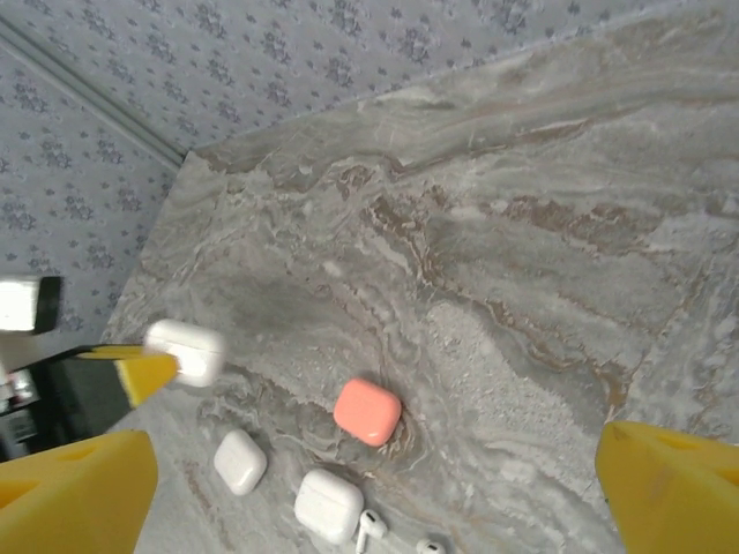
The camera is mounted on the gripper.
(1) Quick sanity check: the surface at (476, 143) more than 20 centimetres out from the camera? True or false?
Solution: true
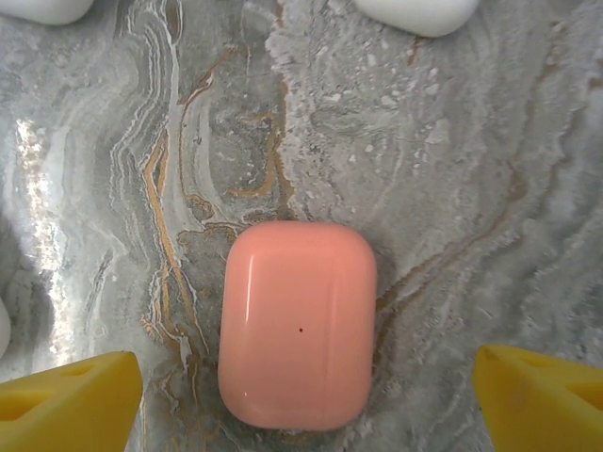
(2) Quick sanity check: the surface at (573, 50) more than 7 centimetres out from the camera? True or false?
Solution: true
